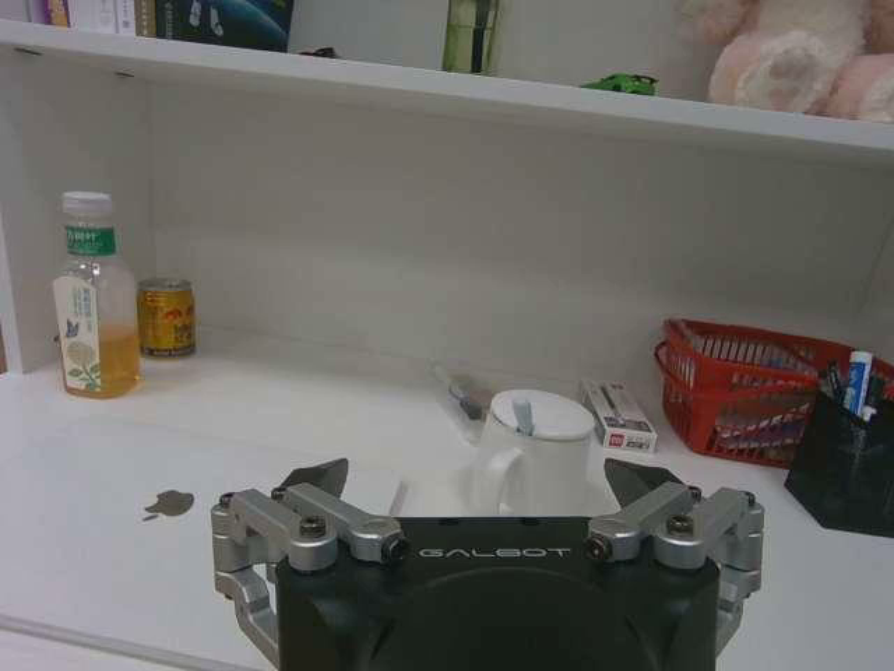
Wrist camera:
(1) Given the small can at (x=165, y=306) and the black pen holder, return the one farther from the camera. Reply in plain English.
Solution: Farther: the small can
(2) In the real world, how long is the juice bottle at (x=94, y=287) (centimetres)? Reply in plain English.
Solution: It measures roughly 20.4 centimetres.
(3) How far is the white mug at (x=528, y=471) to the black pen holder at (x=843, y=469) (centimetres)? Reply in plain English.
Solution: Close to 30.7 centimetres.
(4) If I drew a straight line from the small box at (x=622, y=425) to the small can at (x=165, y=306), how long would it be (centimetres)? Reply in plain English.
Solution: roughly 54.9 centimetres
